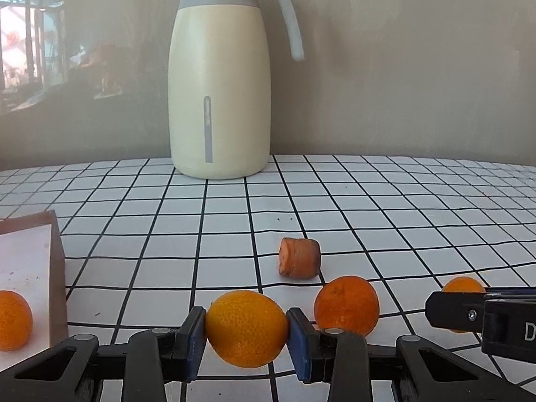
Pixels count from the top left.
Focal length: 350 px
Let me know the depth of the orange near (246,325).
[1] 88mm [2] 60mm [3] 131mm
3
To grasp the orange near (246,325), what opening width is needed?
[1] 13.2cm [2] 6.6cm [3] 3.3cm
3
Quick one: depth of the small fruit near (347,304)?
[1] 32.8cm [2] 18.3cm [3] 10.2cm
2
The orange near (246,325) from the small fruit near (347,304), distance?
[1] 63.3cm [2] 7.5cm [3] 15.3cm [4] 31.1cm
2
